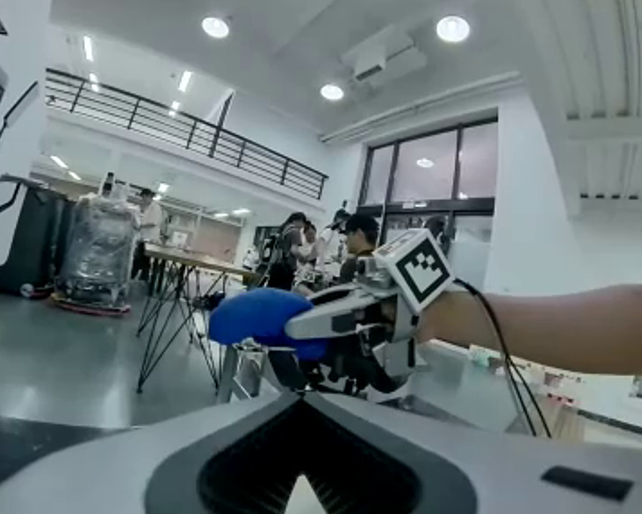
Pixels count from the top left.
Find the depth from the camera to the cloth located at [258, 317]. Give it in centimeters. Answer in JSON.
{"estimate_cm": 27.7}
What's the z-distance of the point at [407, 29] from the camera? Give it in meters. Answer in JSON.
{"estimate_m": 4.052}
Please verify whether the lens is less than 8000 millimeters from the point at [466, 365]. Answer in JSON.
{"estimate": true}
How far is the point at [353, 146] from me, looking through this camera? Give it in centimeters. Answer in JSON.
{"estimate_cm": 705.6}
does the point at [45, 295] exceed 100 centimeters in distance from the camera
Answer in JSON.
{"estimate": true}
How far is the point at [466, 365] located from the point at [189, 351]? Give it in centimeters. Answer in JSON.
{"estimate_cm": 376.0}
